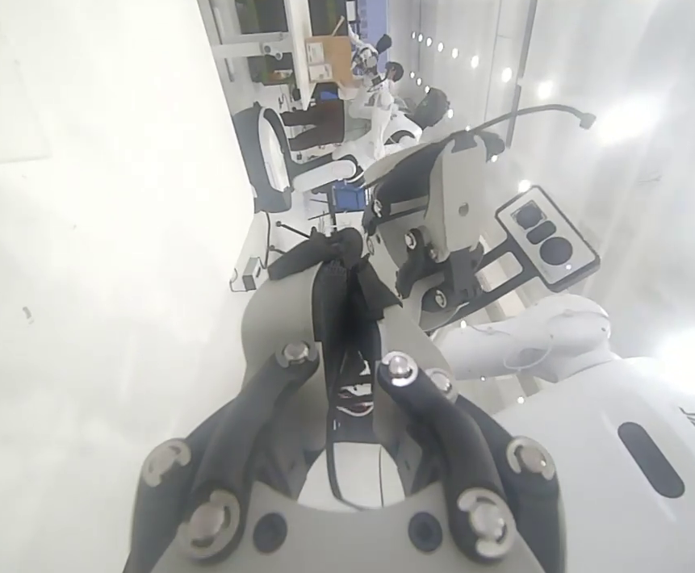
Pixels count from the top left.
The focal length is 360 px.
The camera is separated from point (646, 377) by 40.1 cm.
The straight-line distance between point (624, 374) and point (621, 23) is 527.9 cm.
The direct distance between point (638, 154) and point (35, 510) works out to 525.1 cm.
The depth of point (692, 193) is 343.9 cm.
Looking through the camera, point (624, 374) is about 41.5 cm away.
